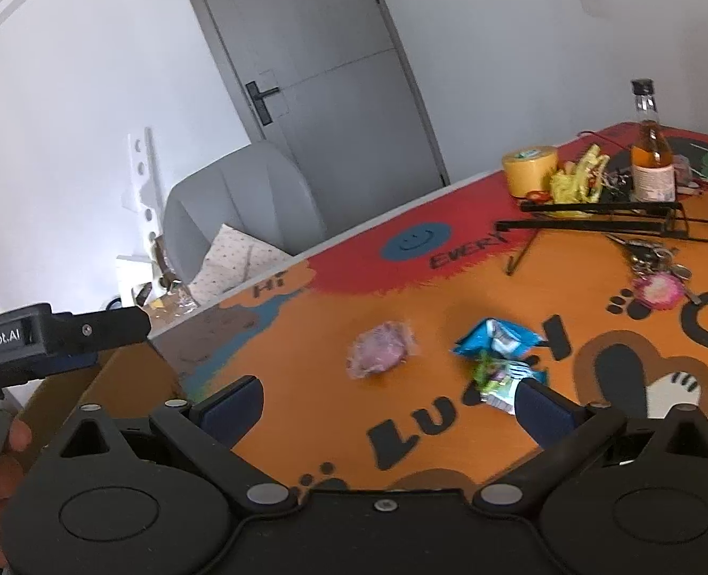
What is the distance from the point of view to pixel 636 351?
227 millimetres

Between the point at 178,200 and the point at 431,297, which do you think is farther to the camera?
the point at 178,200

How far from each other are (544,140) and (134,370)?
45.27 inches

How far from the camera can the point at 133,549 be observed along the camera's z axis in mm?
40

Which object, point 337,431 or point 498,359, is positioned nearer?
point 498,359

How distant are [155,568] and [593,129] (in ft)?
3.44

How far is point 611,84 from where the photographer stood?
645 mm

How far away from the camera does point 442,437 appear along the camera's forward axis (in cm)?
24.8

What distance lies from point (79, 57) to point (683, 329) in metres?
2.37

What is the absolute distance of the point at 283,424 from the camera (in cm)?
31.8

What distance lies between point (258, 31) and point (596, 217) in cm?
181.5

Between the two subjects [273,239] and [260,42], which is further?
[260,42]

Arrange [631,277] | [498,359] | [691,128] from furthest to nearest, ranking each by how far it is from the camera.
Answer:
[691,128] > [631,277] > [498,359]

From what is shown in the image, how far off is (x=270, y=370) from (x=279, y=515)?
1.149 ft

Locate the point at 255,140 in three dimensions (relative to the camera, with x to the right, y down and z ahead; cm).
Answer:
(-48.9, -71.0, 181.2)

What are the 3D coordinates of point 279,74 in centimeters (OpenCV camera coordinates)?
(-37.5, -101.4, 169.7)

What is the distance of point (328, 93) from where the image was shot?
178.0 cm

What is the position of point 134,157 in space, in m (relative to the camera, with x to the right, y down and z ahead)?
(-1.096, -0.631, 1.682)

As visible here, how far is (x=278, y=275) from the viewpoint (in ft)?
1.93

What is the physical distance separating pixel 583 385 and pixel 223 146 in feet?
6.26

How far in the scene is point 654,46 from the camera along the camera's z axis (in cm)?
46.9

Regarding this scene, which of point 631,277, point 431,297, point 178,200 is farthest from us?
point 178,200

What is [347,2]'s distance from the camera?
158.3cm
